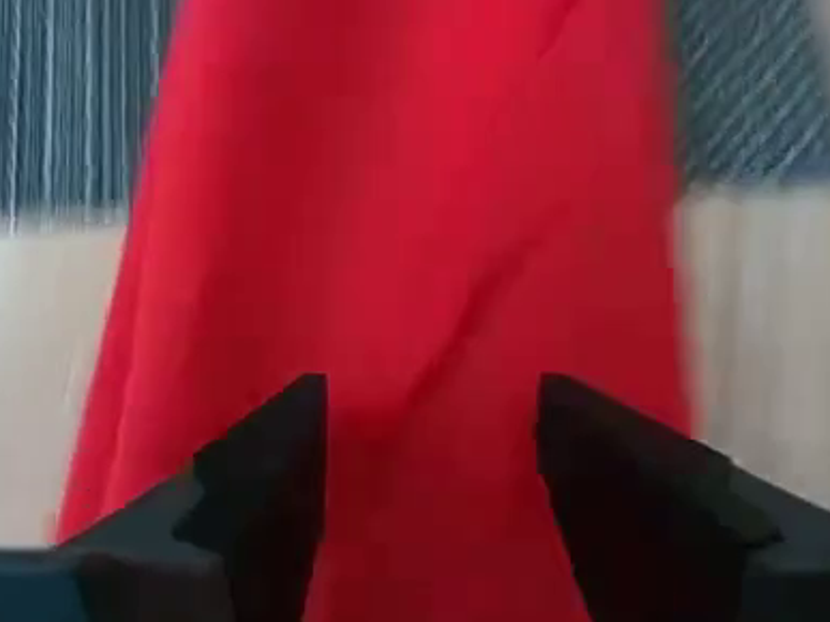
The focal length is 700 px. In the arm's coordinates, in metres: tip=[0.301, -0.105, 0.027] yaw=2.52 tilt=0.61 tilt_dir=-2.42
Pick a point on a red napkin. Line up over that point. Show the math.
Red napkin: at (399, 237)
Where the gripper would land: (415, 411)
Offset right in the image: about -0.002 m
Offset up in the image: about 0.033 m
Image right, in the arm's axes = (cos(yaw), sin(yaw)) = (cos(2.52), sin(2.52)) = (-0.813, 0.582)
Image up, in the arm's axes = (-sin(yaw), cos(yaw)) = (-0.582, -0.813)
Move = offset right * image right + offset up * image up = -0.002 * (-0.813, 0.582) + 0.033 * (-0.582, -0.813) = (-0.018, -0.028) m
New position = tip + move = (0.301, -0.105) + (-0.018, -0.028) = (0.283, -0.133) m
Distance to move = sqrt((-0.018)^2 + (-0.028)^2) = 0.033 m
Lined up before moving (within 0.02 m)? 0.033 >= 0.02, so no
